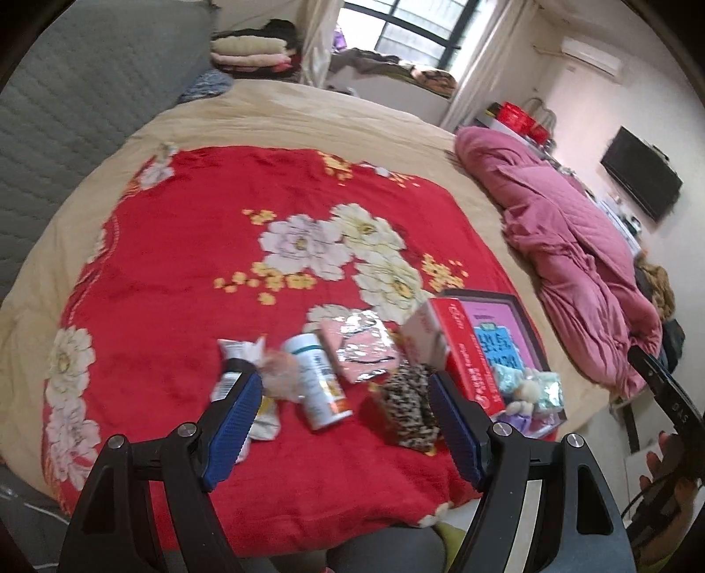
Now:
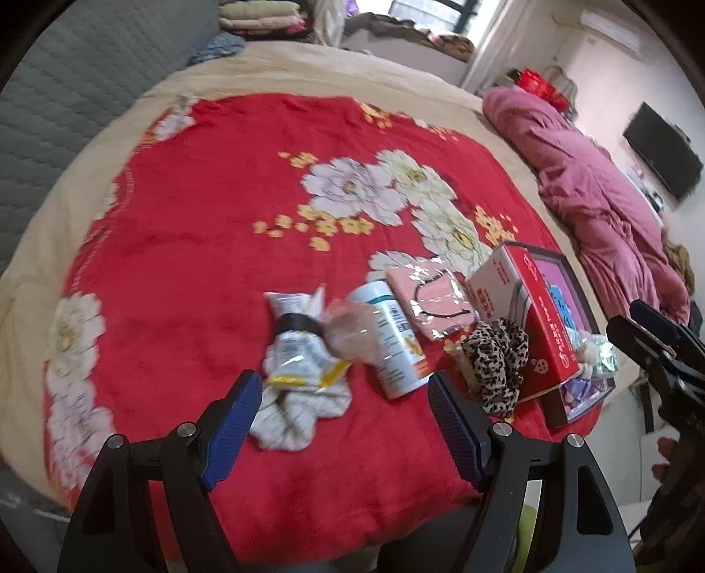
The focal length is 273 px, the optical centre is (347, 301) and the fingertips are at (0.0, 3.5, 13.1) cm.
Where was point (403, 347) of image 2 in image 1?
[322, 388]
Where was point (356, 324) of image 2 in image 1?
[280, 370]
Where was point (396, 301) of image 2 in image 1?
[322, 350]
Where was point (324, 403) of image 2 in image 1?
[257, 429]
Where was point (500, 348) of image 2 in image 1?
[415, 391]
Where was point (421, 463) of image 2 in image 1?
[335, 483]
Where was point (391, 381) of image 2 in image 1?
[313, 415]
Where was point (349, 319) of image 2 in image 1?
[274, 365]
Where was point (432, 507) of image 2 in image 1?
[346, 521]
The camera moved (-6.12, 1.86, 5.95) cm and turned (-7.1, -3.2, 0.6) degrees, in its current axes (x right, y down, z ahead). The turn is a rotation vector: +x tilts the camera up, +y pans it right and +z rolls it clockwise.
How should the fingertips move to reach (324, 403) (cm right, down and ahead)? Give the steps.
Same point in image 1: (257, 429)
Lens distortion: too large to triangulate
Depth ≈ 21.5 cm
Right of the camera ≈ -2.0 cm
Down from the camera ≈ 8.4 cm
Offset = (right, down, depth) - fingertips = (-2.0, 8.4, 21.5) - (0.0, 3.5, 13.1) = (-2.0, 4.9, 8.4) cm
Between the fingers? no
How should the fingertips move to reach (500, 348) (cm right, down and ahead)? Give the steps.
Same point in image 1: (415, 391)
Lens distortion: too large to triangulate
Depth ≈ 25.2 cm
Right of the camera ≈ 16.1 cm
Down from the camera ≈ 5.0 cm
Offset = (right, down, depth) - fingertips = (16.1, 5.0, 25.2) - (0.0, 3.5, 13.1) = (16.1, 1.5, 12.1) cm
Between the fingers? no
